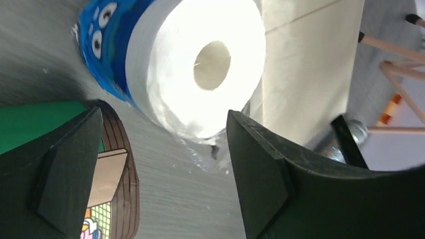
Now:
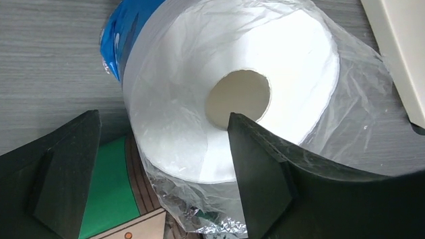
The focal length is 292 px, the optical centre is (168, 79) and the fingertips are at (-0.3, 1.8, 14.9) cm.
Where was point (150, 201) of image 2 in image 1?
[115, 141]
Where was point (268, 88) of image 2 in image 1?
[228, 52]
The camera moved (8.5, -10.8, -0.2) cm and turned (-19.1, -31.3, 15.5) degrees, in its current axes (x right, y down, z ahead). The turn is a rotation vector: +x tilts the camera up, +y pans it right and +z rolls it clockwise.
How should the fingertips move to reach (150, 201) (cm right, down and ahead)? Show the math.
In image 1: (115, 141)
Lens distortion: small
Corrected for the turn = (115, 141) rotated by (19.1, 31.3, -15.5) degrees = (285, 31)
Shift in y = 31 - 201 = -170 px
Pixels from centre = 31 - 79 = -48 px
Depth = (focal length * move down - pixels from centre * move ahead) / shift = (292 * (-10.8) - (-48) * (-0.2)) / (-170) = (-3153.6 - 9.6) / (-170) = -3163.2 / (-170) = 18.6 cm
Right of the camera = (x - centre x) * depth / focal length = (150 - 168) * 18.6 / 292 = -1.1 cm
Down from the camera = (y - centre y) * depth / focal length = (201 - 79) * 18.6 / 292 = 7.8 cm
Offset = (right, down, depth) - fingertips = (-1.1, 7.8, 18.6) - (-0.3, 1.8, 14.9) = (-0.8, 6.0, 3.7) cm
Between the fingers? no
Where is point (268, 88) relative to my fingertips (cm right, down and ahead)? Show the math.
In image 1: (228, 52)
Lens distortion: small
Corrected for the turn = (228, 52) rotated by (19.1, 31.3, -15.5) degrees = (429, -137)
Shift in y = -137 - 88 = -225 px
Pixels from centre = -137 - 79 = -216 px
Depth = (focal length * move down - pixels from centre * move ahead) / shift = (292 * (-10.8) - (-216) * (-0.2)) / (-225) = (-3153.6 - 43.2) / (-225) = -3196.8 / (-225) = 14.2 cm
Right of the camera = (x - centre x) * depth / focal length = (268 - 168) * 14.2 / 292 = 4.9 cm
Down from the camera = (y - centre y) * depth / focal length = (88 - 79) * 14.2 / 292 = 0.4 cm
Offset = (right, down, depth) - fingertips = (4.9, 0.4, 14.2) - (-0.3, 1.8, 14.9) = (5.2, -1.4, -0.7) cm
Between the fingers? no
